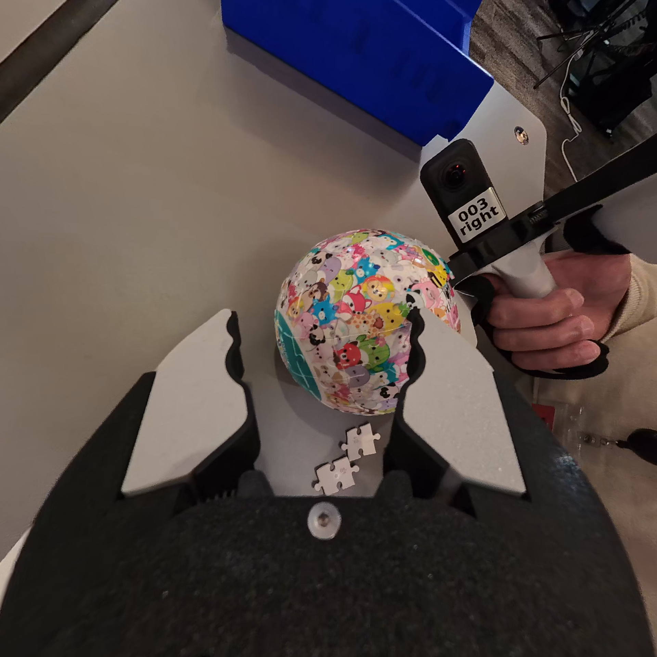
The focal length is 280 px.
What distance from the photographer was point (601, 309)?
20.8 centimetres

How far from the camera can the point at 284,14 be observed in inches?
10.48

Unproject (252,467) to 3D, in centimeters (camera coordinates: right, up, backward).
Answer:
(-2.1, -3.8, -7.6)

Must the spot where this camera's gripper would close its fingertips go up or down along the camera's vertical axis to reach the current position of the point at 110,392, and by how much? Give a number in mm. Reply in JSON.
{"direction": "down", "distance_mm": 55}

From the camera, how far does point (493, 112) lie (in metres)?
0.452

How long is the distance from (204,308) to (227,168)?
138 millimetres

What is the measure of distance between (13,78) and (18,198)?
0.099 metres

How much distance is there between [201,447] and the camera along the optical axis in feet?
0.213

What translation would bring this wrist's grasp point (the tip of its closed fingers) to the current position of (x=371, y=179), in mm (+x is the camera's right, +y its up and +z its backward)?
(51, 166, -181)

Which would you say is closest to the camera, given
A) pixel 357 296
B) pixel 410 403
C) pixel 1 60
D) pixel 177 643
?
pixel 177 643

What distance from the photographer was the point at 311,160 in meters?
0.297

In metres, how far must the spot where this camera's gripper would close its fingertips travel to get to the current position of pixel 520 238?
0.147

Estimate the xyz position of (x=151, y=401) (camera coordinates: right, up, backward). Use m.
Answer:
(-0.049, -0.020, -0.076)

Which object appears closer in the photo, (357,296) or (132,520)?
(132,520)

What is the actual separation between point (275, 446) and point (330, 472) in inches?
2.11

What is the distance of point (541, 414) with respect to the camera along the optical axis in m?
0.345

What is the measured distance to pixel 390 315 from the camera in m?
0.140

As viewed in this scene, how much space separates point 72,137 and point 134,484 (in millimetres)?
287

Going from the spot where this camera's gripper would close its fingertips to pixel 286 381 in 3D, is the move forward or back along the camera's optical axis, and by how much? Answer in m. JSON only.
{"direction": "forward", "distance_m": 0.099}

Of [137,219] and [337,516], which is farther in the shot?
[137,219]

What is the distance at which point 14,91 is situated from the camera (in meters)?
0.206

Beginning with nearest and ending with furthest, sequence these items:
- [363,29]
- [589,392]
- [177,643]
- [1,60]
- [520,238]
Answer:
1. [177,643]
2. [520,238]
3. [1,60]
4. [363,29]
5. [589,392]

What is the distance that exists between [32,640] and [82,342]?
204 mm

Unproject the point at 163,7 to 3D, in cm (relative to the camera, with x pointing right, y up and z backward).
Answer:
(-15.8, 30.8, -26.5)

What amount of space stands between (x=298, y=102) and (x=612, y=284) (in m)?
0.338

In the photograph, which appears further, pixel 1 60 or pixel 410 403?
pixel 1 60

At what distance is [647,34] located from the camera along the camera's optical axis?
196.9cm
